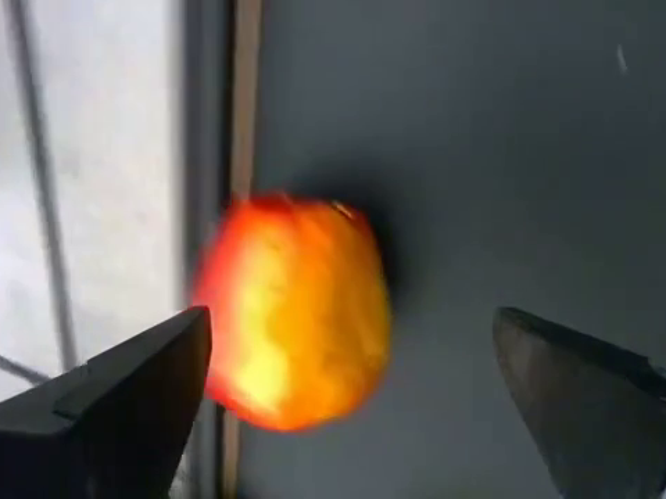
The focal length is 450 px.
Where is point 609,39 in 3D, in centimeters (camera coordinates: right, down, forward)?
(8.6, -6.5, 14.1)

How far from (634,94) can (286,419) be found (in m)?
0.15

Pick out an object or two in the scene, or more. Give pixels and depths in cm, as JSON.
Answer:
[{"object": "red-and-orange apple", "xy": [293, 312], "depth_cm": 13.5}]

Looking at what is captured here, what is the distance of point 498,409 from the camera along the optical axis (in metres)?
0.20

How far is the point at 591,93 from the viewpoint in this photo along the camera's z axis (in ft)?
0.48

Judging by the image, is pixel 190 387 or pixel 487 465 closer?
pixel 190 387

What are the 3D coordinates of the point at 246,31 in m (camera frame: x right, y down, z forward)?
(-0.034, -0.084, 0.173)

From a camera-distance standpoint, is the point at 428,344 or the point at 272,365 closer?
the point at 272,365

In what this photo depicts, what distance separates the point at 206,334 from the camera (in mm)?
89

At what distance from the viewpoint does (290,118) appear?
0.599ft

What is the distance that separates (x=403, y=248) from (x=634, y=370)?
119mm

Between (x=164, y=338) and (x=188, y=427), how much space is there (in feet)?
0.06

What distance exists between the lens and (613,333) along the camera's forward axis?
17.3cm

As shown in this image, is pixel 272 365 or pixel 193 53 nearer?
pixel 272 365

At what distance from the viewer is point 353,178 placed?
0.18 metres

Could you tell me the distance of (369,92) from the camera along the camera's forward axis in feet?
0.56

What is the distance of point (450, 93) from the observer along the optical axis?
0.528 feet
